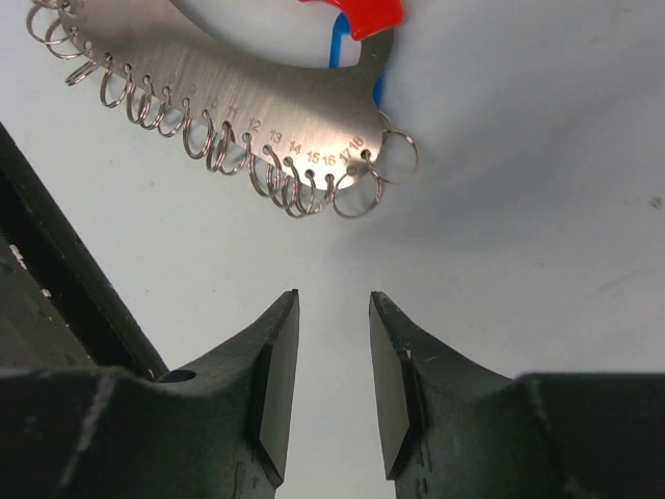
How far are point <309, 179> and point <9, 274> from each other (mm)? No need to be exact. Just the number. 190
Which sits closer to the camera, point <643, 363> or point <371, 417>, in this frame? point <643, 363>
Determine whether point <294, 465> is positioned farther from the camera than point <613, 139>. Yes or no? Yes.
